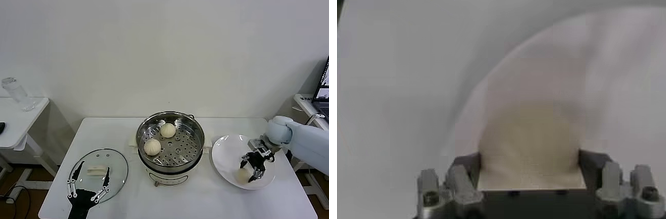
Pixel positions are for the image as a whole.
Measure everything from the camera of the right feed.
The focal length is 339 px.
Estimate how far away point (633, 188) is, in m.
0.171
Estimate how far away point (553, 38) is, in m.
0.264
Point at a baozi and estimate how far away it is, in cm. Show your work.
Pixel: (530, 144)
Opposite edges: (478, 146), (579, 146)
Span in the image = 579 − 478 = 101 px
Actual span ≈ 7.1 cm
Depth = focal length × actual span ÷ span in the image = 339 × 7.1 ÷ 101 = 23.8 cm
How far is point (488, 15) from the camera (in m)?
0.291
